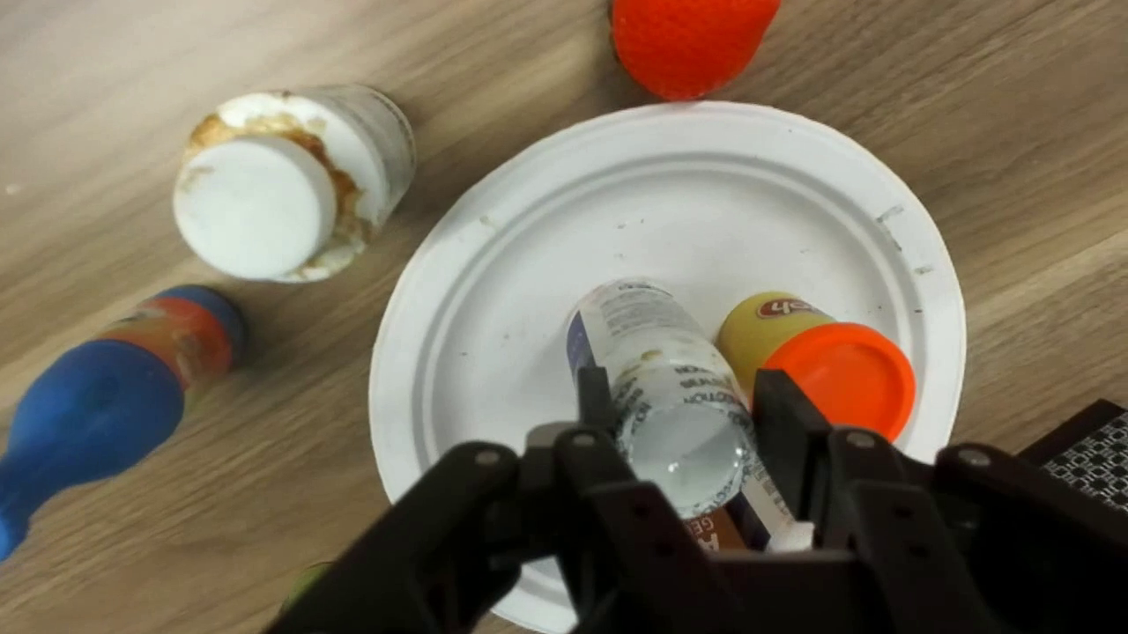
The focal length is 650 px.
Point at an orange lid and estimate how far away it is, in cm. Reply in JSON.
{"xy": [848, 366], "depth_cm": 19.4}
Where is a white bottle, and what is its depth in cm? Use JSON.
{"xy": [300, 157], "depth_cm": 12.3}
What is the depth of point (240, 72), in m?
0.199
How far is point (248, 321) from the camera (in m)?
0.227
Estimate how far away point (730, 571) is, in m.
0.092
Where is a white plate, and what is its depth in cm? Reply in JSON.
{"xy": [718, 199], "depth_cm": 22.5}
